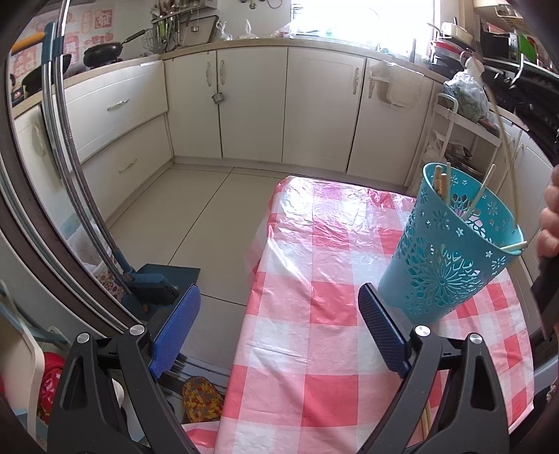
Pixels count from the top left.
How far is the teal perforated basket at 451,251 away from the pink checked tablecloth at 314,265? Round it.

7 inches

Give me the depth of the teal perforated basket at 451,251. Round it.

5 inches

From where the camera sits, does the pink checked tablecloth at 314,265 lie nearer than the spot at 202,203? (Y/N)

Y

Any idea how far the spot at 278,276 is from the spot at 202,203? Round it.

36 inches

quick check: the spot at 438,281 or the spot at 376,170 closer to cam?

the spot at 438,281

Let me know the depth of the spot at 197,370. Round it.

20 inches

